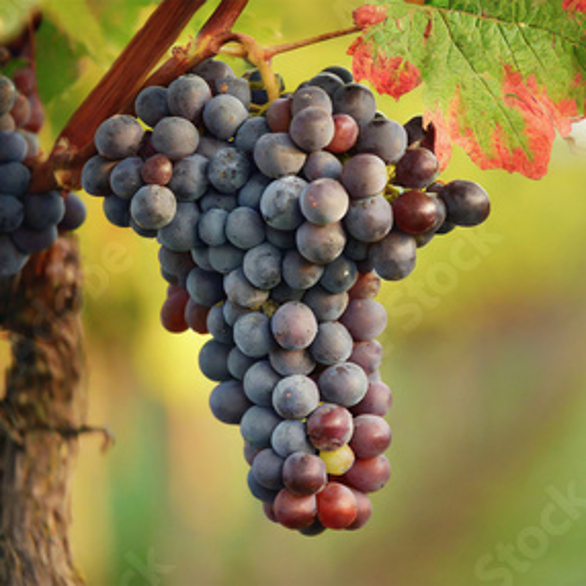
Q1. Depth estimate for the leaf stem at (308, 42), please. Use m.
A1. 0.468 m

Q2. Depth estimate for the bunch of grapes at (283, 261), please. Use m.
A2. 0.451 m

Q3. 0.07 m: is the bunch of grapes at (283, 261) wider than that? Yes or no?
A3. yes

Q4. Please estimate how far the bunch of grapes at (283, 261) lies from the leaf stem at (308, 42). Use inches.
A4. 3.2 in

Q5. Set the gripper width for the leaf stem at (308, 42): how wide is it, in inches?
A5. 0.1 in

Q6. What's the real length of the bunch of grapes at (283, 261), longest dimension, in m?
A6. 0.166 m

